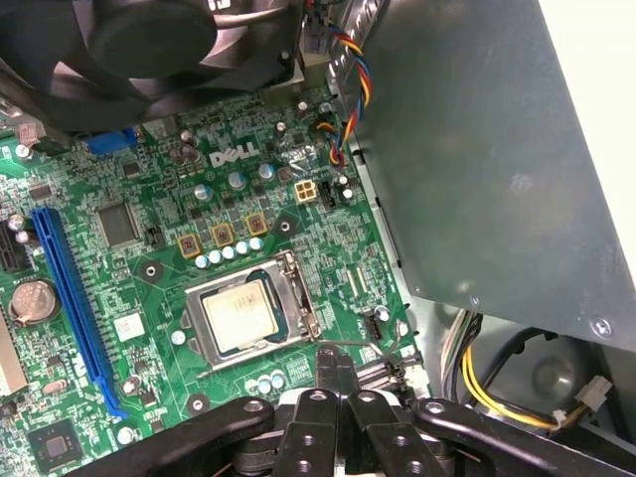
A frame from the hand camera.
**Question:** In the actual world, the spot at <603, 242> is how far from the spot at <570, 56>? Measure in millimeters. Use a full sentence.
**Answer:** The direct distance between the spot at <603, 242> and the spot at <570, 56> works out to 43 mm.

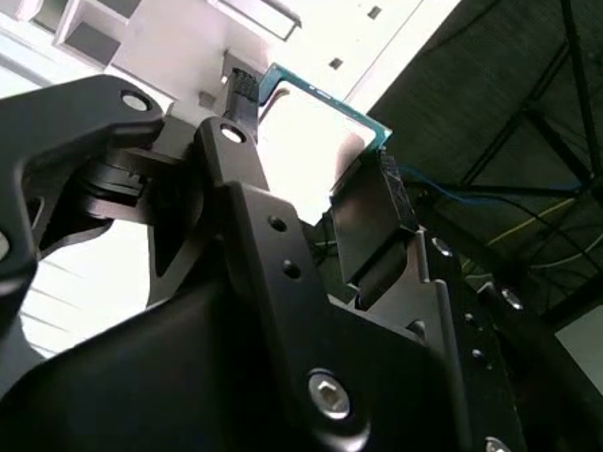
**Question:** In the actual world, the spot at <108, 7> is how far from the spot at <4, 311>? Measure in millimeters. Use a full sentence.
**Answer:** The direct distance between the spot at <108, 7> and the spot at <4, 311> works out to 270 mm.

